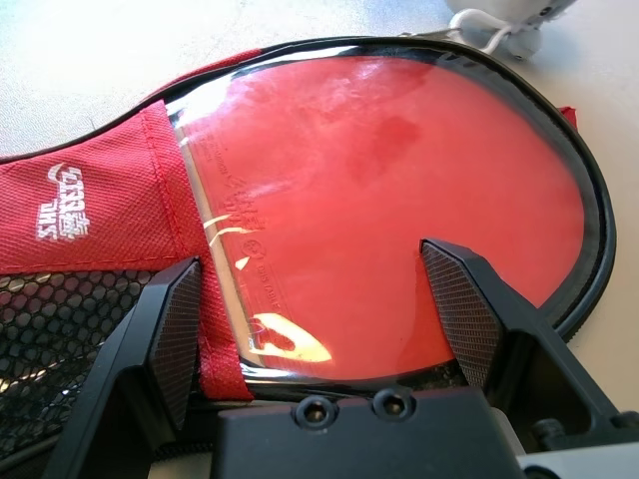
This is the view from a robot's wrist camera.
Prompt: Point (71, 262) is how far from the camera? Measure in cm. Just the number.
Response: 12.8

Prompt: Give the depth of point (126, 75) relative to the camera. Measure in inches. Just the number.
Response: 7.5

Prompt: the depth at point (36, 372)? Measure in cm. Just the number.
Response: 11.6

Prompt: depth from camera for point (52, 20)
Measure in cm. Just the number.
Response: 20.7

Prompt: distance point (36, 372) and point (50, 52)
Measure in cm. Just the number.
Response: 16.6

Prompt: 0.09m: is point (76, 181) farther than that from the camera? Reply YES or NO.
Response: YES

